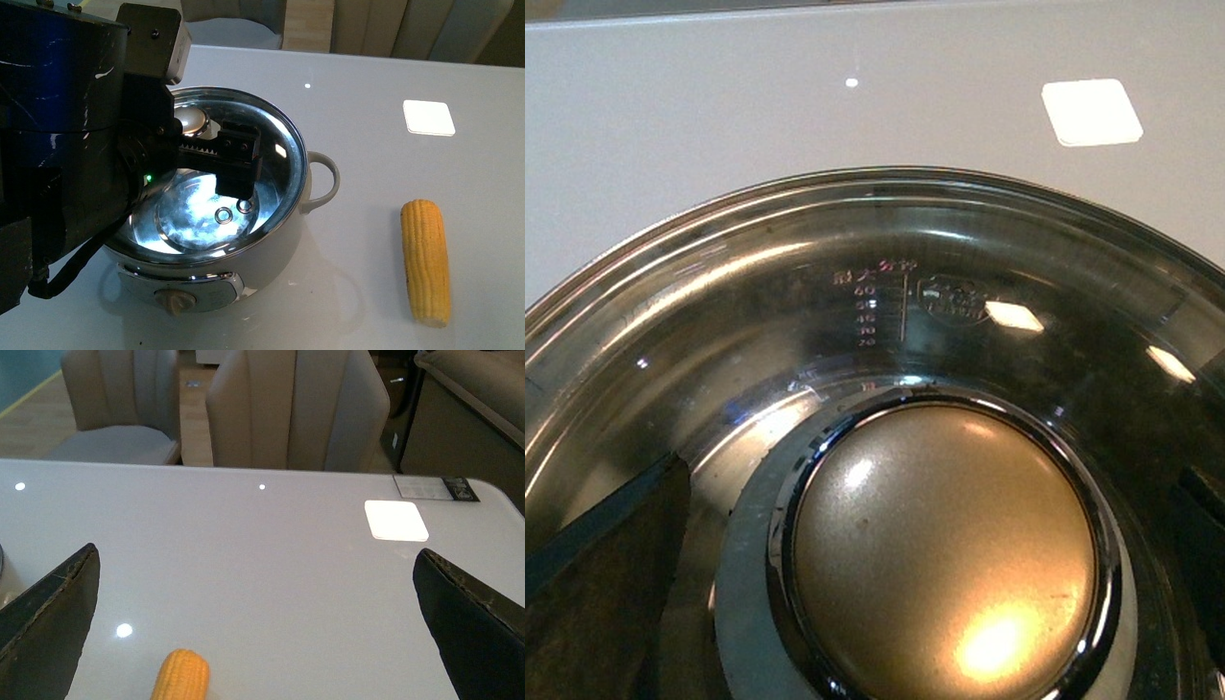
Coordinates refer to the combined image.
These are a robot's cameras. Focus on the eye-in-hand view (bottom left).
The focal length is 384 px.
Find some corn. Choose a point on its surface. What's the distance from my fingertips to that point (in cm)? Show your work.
Where the fingertips would meet: at (254, 560), depth ≈ 10.0 cm
Corn: at (181, 676), depth ≈ 38.0 cm
Forward = object depth − fingertip depth = 38.0 − 10.0 = 28.0 cm
Right of the fingertips ≈ -5.1 cm
Down from the fingertips ≈ 18.0 cm
Total distance = √(forward² + right² + down²) = √(28.0² + (-5.1)² + 18.0²) = 33.7 cm
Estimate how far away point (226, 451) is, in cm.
103.4
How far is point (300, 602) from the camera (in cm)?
51.9
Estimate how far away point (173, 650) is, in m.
0.451
